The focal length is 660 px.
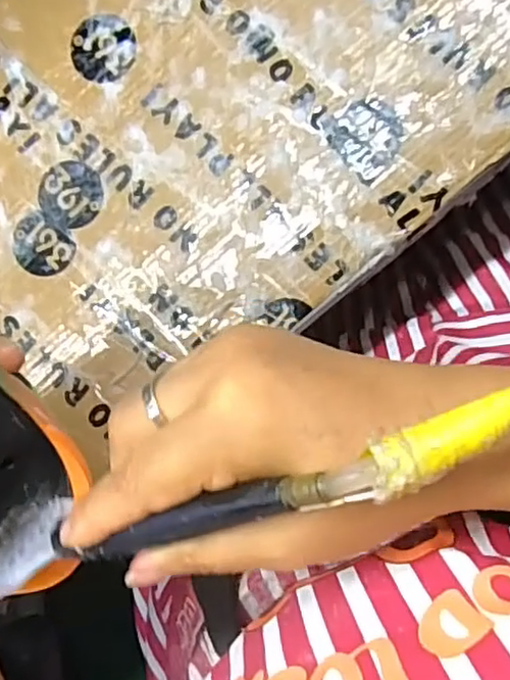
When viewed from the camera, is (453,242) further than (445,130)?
Yes

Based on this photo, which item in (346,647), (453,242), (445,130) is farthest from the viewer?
(453,242)

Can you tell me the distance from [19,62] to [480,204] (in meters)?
0.33

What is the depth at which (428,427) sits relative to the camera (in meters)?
0.15

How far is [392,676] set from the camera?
0.18 metres

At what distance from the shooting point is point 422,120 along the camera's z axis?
1.092 ft

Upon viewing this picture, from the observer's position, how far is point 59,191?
13.64 inches

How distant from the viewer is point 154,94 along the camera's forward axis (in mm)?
345

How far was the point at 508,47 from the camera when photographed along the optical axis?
0.33 meters

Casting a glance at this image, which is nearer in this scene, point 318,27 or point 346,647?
point 346,647

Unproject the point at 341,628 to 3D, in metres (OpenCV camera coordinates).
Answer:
(0.027, 0.091, 0.202)

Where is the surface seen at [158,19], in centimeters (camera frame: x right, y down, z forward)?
(-4.9, -16.1, 34.7)

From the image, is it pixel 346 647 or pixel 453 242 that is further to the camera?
pixel 453 242

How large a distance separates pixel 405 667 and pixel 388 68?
273 mm

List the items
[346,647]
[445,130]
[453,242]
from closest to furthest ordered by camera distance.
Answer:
[346,647], [445,130], [453,242]

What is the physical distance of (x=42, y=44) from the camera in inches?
13.79

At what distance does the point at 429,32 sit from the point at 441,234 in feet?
0.63

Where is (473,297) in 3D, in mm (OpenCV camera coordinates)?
(147, -27, 455)

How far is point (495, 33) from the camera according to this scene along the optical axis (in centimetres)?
33.3

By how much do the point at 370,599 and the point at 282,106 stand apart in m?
0.24

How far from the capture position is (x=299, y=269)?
1.098ft

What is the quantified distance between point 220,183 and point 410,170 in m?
0.09

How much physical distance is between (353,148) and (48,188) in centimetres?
15.7
